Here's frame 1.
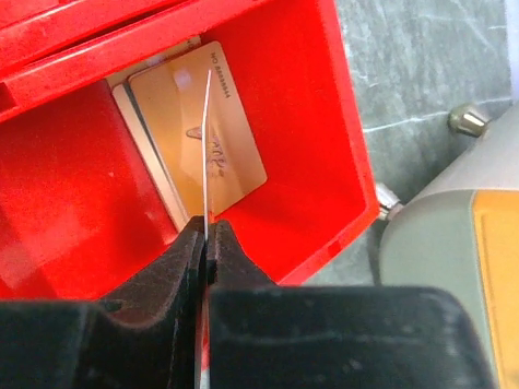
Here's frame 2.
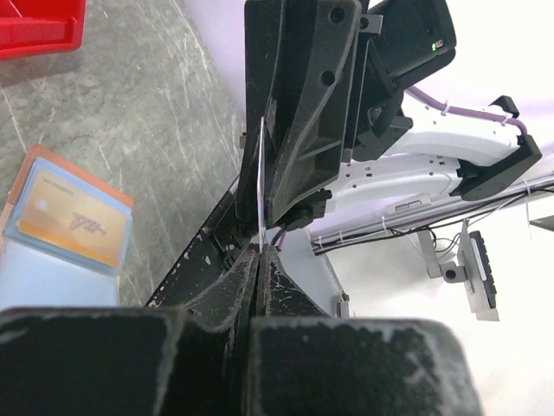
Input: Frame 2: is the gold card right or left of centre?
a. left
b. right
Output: a
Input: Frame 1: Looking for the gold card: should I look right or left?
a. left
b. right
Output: a
